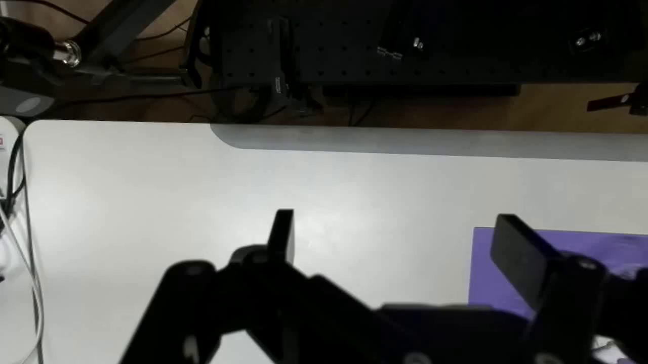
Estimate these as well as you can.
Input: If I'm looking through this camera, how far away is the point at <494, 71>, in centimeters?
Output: 47.9cm
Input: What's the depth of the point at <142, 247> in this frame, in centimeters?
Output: 59.1cm
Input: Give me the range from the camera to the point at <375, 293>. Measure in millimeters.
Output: 548mm
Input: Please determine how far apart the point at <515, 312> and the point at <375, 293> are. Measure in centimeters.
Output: 19.6cm
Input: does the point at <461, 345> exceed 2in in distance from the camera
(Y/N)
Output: Y
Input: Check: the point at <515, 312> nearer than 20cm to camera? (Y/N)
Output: N
